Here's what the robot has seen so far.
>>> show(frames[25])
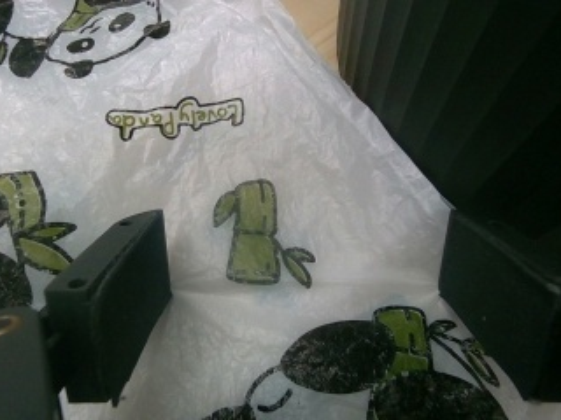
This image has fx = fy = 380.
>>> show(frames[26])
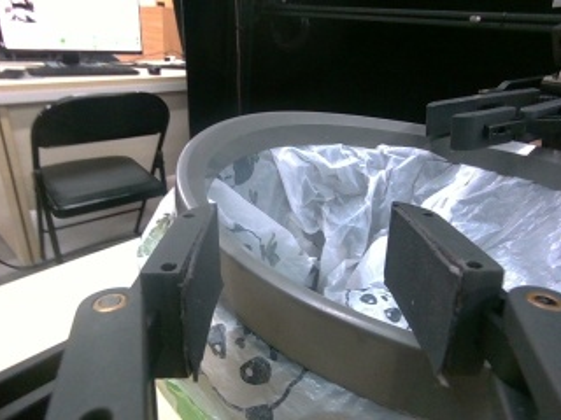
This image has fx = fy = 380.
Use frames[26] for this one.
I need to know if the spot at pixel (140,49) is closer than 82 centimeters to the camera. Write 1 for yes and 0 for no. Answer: 0
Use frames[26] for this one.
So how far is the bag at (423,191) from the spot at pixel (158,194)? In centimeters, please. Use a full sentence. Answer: The vector from the bag at (423,191) to the spot at pixel (158,194) has a length of 126.4 centimeters.
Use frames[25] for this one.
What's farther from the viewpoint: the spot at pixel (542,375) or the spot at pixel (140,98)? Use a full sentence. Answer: Between the spot at pixel (542,375) and the spot at pixel (140,98), the more distant from the lens is the spot at pixel (140,98).
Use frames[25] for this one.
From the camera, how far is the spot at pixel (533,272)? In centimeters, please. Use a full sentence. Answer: The spot at pixel (533,272) has a depth from the camera of 6.8 centimeters.
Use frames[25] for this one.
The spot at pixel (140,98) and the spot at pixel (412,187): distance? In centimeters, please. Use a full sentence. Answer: The segment joining the spot at pixel (140,98) and the spot at pixel (412,187) has a length of 9.2 centimeters.
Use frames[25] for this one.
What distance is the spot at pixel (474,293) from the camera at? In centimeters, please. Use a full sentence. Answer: Measured from the camera, the spot at pixel (474,293) is 8.1 centimeters away.
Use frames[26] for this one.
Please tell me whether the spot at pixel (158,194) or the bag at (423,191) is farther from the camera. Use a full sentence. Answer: Between the bag at (423,191) and the spot at pixel (158,194), the one that lies farther from the camera is the spot at pixel (158,194).
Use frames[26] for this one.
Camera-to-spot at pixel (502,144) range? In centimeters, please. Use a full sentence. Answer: The range from the camera to the spot at pixel (502,144) is 27.1 centimeters.
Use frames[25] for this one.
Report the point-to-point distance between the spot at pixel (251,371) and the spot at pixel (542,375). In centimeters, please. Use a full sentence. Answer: Going straight from the spot at pixel (251,371) to the spot at pixel (542,375) covers 5.4 centimeters.
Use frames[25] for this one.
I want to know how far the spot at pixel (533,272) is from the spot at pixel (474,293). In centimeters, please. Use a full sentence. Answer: From the spot at pixel (533,272) to the spot at pixel (474,293) it is 1.5 centimeters.
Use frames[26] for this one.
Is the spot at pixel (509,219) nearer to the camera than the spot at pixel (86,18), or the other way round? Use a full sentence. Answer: Looking at the spot at pixel (86,18) and the spot at pixel (509,219), what sits nearer the lens is the spot at pixel (509,219).
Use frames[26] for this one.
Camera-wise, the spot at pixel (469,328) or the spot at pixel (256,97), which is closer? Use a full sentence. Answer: Of the spot at pixel (469,328) and the spot at pixel (256,97), the lower depth value goes to the spot at pixel (469,328).
